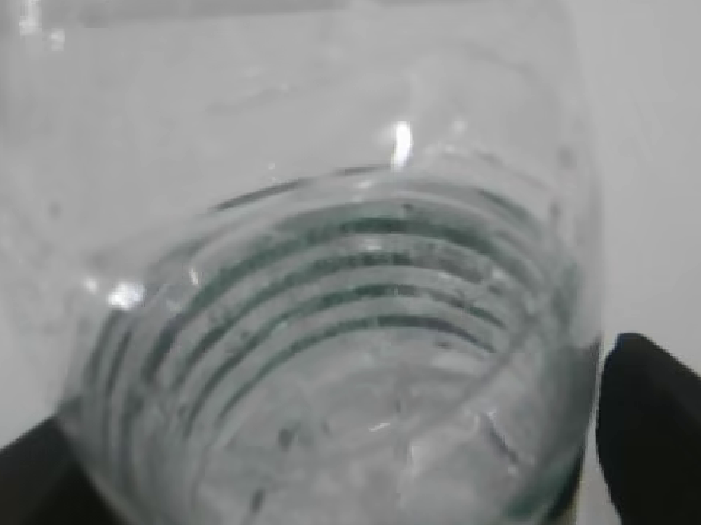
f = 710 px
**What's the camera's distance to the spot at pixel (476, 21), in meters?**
Around 0.326 m

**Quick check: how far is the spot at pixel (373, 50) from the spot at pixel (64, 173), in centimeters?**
Around 14.2 cm

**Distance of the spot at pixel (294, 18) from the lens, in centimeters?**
Around 34.7 cm

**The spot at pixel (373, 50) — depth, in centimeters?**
Around 32.3 cm

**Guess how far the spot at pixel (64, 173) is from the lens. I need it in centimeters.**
Around 29.6 cm

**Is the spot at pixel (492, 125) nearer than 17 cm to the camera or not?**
No

